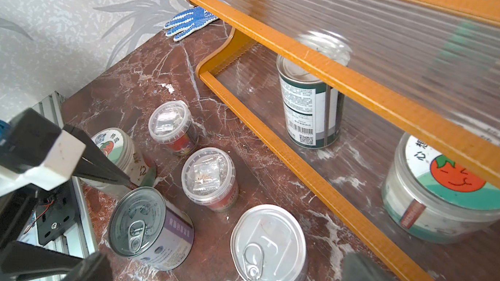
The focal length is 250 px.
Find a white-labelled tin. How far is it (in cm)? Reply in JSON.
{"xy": [151, 230], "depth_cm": 27.5}
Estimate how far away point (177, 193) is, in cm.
38.5
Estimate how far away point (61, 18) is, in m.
0.610
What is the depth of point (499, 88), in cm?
17.2
